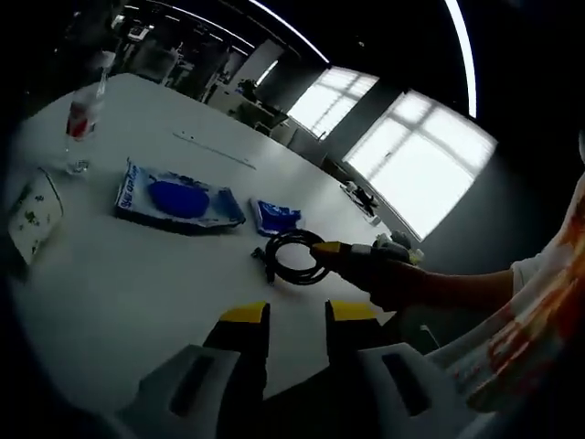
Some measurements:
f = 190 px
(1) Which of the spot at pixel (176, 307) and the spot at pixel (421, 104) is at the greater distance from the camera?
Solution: the spot at pixel (421, 104)
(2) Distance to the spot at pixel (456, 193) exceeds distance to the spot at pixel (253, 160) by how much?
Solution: roughly 1.08 m
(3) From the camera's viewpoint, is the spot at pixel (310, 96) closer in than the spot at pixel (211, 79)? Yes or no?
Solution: no
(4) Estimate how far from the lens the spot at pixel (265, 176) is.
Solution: roughly 0.61 m
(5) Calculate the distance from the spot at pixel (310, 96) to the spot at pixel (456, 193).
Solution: roughly 3.88 m
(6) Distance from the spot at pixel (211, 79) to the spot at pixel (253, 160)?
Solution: roughly 2.39 m
